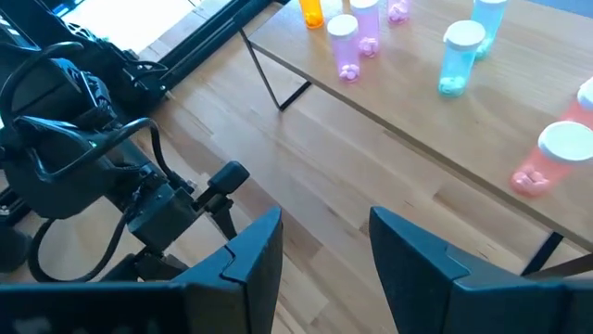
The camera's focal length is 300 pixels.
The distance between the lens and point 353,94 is 30.2 cm.
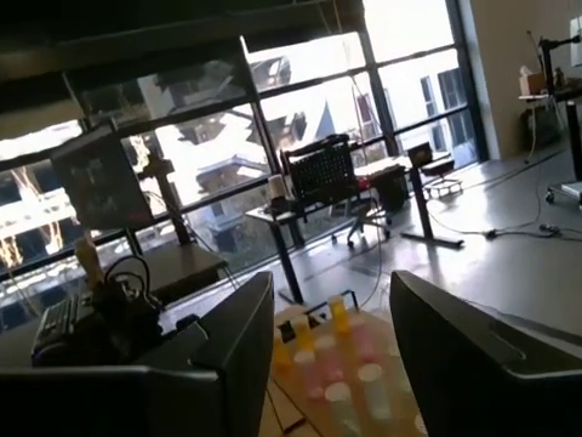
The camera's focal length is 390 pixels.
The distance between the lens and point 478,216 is 367.5 cm.
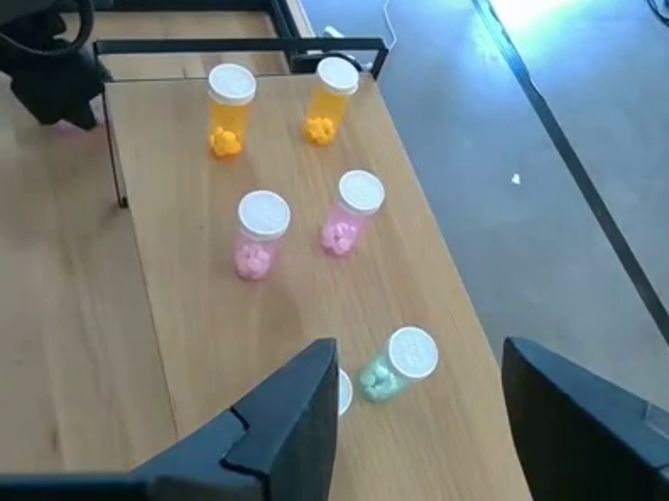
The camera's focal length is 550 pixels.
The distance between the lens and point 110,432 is 41.1 cm.
